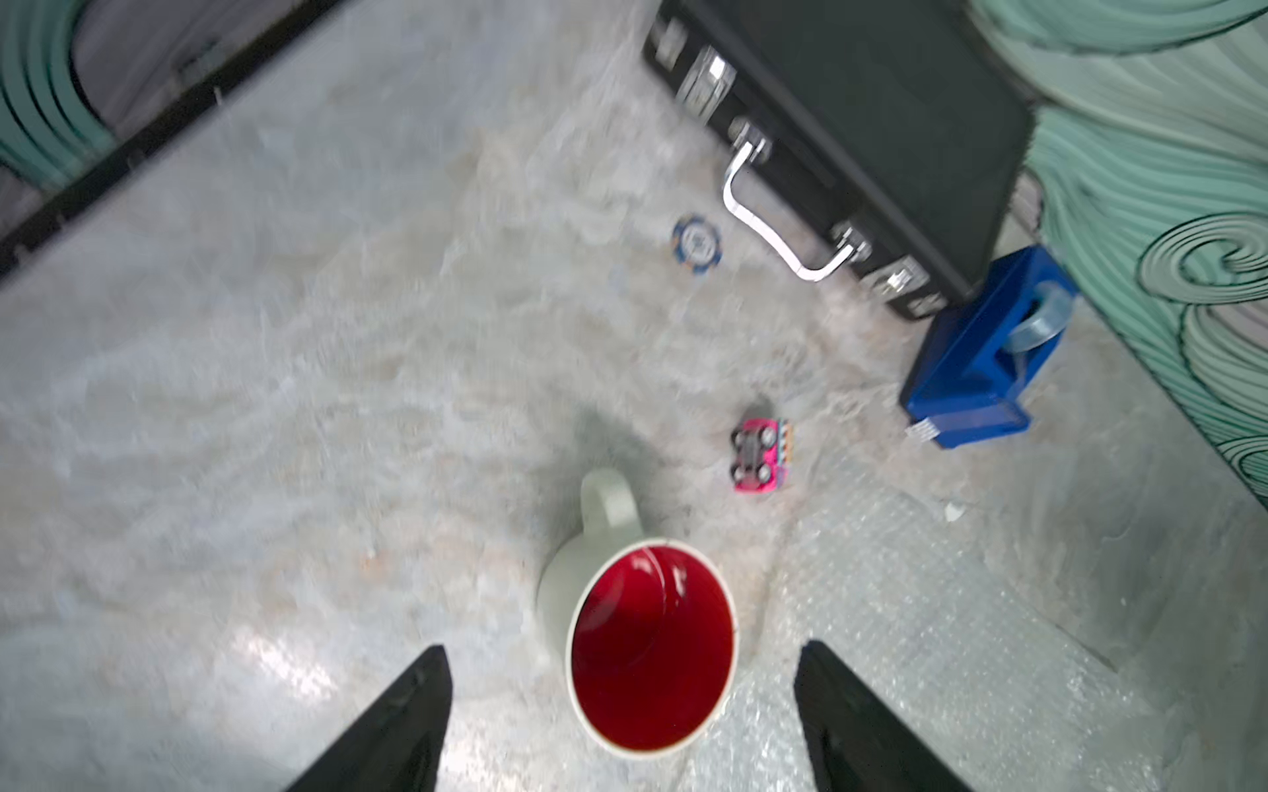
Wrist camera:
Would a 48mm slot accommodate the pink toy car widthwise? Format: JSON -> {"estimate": true}
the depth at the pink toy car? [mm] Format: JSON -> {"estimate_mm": 300}
